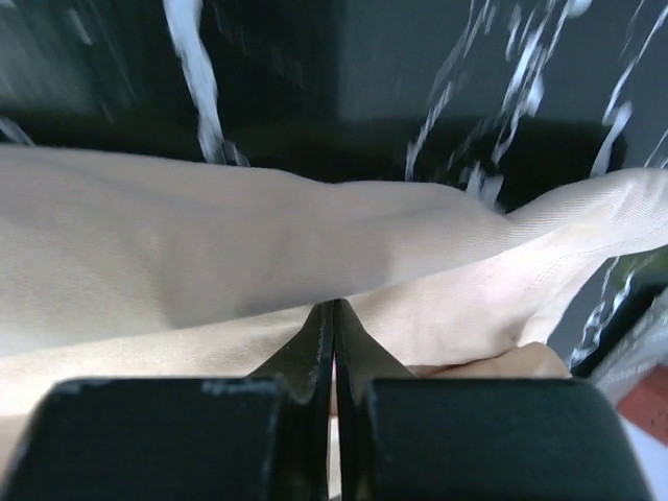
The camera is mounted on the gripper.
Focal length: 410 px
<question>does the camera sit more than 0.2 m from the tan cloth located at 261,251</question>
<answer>no</answer>
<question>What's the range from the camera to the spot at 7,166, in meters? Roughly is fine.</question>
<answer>0.08 m</answer>
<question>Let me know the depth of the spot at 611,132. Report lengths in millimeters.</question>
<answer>148 mm</answer>
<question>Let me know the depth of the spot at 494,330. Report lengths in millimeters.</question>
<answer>193 mm</answer>
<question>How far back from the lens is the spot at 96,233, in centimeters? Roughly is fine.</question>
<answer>9 cm</answer>
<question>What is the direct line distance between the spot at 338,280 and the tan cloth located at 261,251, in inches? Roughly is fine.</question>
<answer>1 in</answer>
